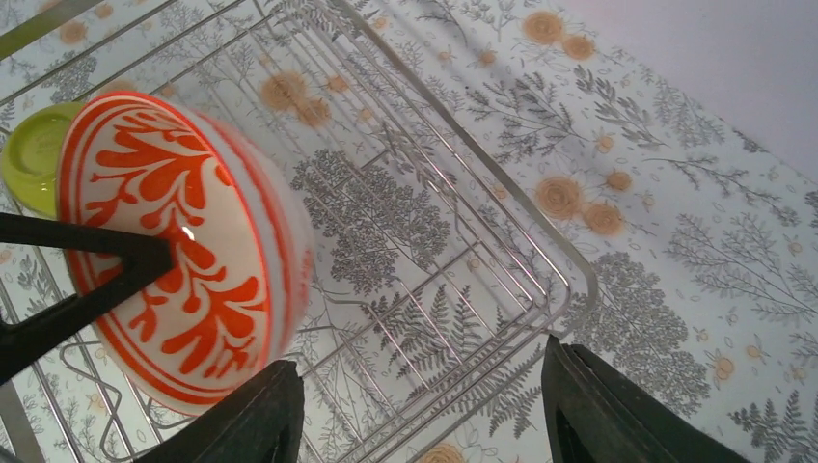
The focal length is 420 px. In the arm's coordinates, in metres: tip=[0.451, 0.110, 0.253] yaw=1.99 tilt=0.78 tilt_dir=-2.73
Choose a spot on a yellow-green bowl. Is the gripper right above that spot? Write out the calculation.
Yellow-green bowl: at (29, 158)
Spot straight below the gripper: (423, 379)
Offset right in the image ≈ -0.298 m
Offset up in the image ≈ 0.158 m
Image right, in the arm's axes = (cos(yaw), sin(yaw)) = (cos(1.99), sin(1.99)) = (-0.407, 0.913)
Image up, in the arm's axes = (-sin(yaw), cos(yaw)) = (-0.913, -0.407)
Move = offset right × image right + offset up × image up = -0.298 × (-0.407, 0.913) + 0.158 × (-0.913, -0.407) = (-0.023, -0.336) m
New position = tip + move = (0.451, 0.110) + (-0.023, -0.336) = (0.428, -0.226) m
Distance to move = √((-0.023)² + (-0.336)²) = 0.337 m
Lined up (within 0.02 m)? 0.337 ≥ 0.02, so no
